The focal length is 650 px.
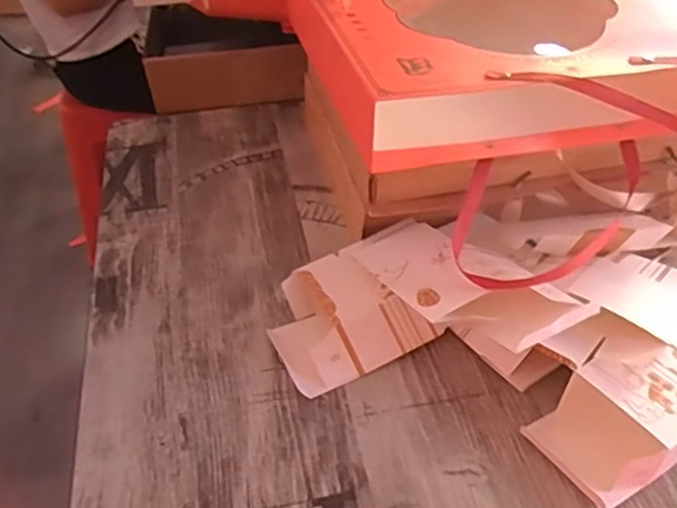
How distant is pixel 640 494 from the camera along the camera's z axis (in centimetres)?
50.5

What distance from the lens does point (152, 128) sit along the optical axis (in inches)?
35.72

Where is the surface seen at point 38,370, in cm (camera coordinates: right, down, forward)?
(-72.2, 27.8, 152.3)

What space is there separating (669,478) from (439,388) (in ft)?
0.612

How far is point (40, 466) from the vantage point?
1.342 meters

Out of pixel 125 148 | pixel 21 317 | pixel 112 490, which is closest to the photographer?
pixel 112 490

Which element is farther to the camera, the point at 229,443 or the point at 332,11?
the point at 332,11

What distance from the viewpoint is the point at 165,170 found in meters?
0.820

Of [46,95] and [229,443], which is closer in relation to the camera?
[229,443]

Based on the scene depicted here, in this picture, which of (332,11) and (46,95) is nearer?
(332,11)

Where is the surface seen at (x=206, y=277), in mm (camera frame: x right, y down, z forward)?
(-140, 24, 678)

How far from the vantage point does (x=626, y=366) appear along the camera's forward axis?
528 millimetres

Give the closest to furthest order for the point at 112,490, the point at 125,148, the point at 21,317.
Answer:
the point at 112,490 < the point at 125,148 < the point at 21,317

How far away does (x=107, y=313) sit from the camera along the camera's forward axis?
641mm

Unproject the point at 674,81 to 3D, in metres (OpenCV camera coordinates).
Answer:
(0.323, -0.166, 0.638)

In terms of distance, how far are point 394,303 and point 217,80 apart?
59.2 cm

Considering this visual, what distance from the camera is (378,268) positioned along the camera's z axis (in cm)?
59.7

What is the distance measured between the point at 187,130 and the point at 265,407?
0.486 meters

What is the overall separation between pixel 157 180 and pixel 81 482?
40.6cm

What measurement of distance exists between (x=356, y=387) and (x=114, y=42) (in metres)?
1.171

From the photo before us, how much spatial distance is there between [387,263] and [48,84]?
2.219 meters

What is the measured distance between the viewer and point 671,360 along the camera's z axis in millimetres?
532

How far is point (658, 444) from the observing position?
0.485 metres
